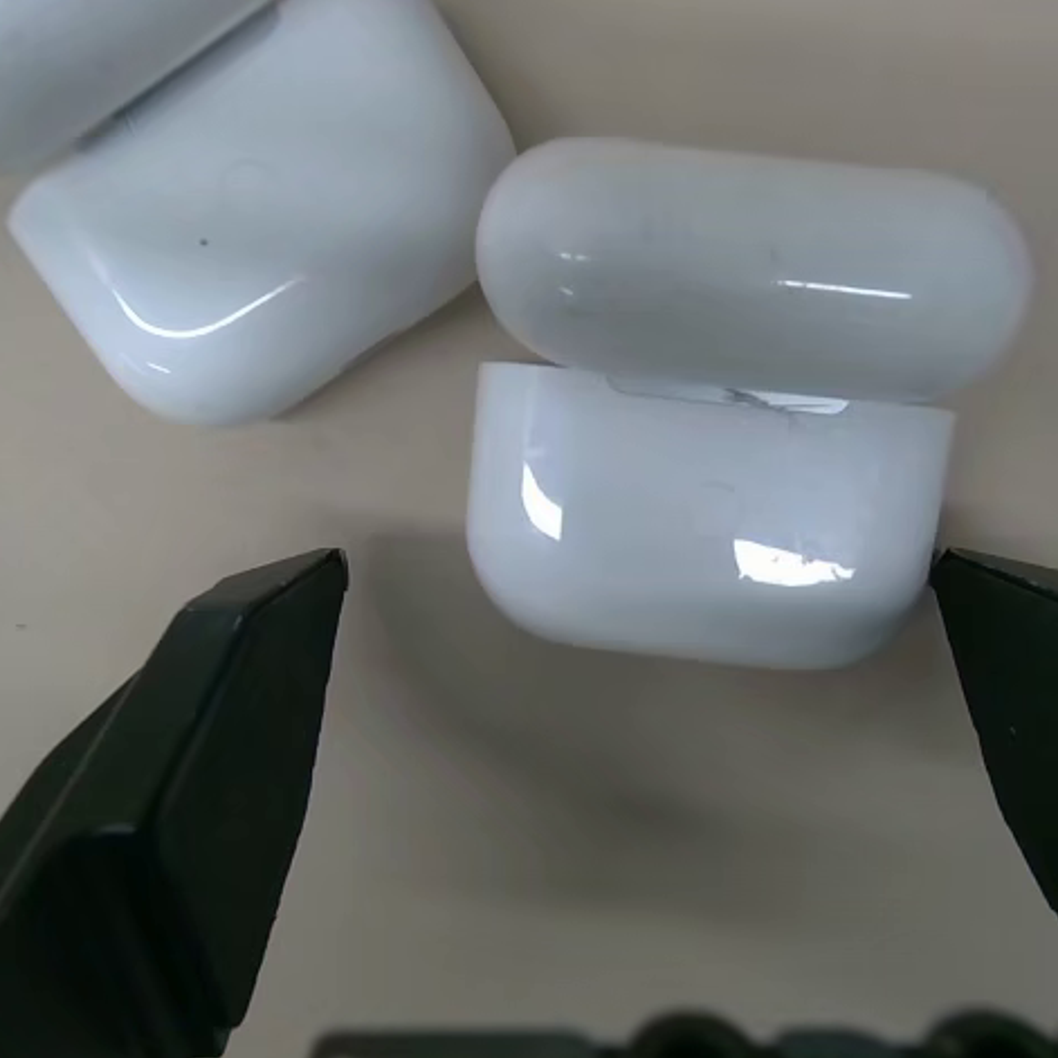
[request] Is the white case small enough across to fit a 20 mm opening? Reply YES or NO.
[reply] NO
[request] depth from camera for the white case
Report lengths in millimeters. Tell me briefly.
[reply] Along the camera's viewing axis, the white case is 84 mm out.
